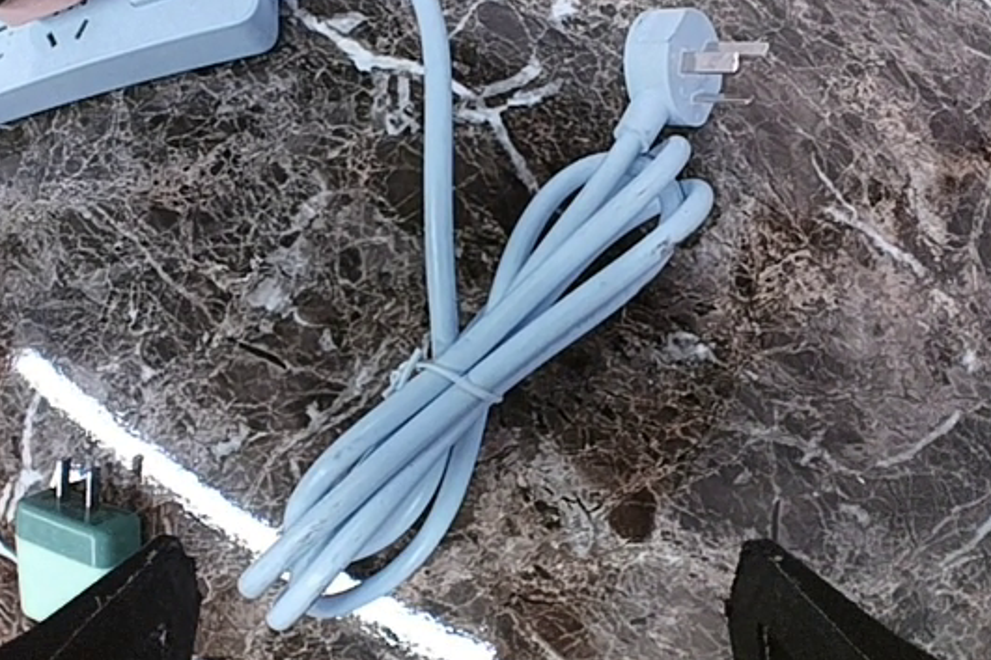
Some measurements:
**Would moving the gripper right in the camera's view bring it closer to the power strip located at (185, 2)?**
No

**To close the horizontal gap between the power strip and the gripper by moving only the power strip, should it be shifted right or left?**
Right

